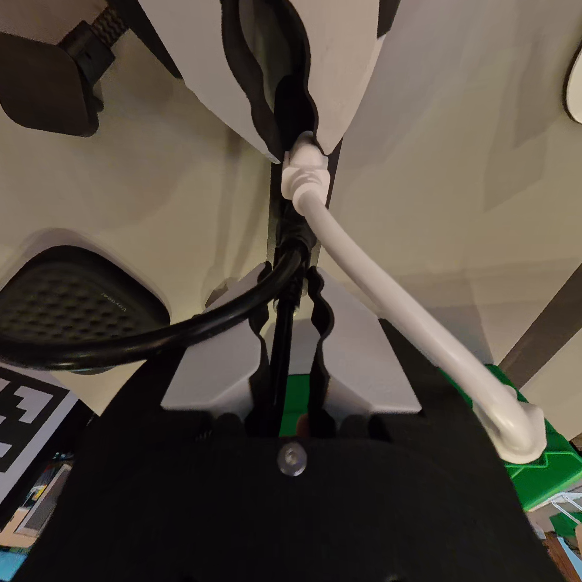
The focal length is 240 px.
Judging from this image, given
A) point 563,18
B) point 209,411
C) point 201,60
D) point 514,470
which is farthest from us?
point 514,470

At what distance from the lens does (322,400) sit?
0.248 feet

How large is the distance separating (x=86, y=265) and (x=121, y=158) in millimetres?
98

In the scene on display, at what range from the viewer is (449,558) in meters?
0.038

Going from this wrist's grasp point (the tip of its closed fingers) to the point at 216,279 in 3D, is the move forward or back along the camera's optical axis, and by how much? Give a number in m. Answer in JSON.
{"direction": "forward", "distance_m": 0.072}

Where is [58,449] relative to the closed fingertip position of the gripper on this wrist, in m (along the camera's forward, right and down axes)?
(0.320, -0.450, 0.322)

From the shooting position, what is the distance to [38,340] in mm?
261

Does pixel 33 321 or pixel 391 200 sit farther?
pixel 33 321

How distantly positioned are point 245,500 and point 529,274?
0.879ft

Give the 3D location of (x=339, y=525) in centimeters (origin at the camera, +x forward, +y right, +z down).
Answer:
(4.1, 0.8, 4.0)

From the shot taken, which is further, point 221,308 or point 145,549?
point 221,308

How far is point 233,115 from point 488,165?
0.161 m

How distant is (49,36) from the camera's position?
0.426 ft

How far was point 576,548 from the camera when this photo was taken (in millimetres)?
2398

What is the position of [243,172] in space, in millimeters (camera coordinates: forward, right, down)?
(167, -33, -81)

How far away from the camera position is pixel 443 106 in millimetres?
140

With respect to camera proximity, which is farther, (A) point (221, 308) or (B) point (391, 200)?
(B) point (391, 200)

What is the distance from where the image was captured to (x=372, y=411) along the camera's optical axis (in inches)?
2.46

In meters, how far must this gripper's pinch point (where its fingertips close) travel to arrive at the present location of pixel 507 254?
0.177

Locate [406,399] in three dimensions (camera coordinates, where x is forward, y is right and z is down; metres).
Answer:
(0.065, 0.031, 0.029)

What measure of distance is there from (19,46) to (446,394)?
207 millimetres

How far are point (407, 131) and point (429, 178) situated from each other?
34 millimetres

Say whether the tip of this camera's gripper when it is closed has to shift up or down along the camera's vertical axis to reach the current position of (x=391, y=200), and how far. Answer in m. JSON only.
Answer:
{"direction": "up", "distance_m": 0.050}

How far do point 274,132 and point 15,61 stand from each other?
0.113 meters

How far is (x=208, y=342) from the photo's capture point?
3.22 inches

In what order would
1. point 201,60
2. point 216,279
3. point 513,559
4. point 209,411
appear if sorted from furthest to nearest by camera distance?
point 216,279 > point 201,60 > point 209,411 > point 513,559

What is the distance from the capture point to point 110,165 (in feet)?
0.552
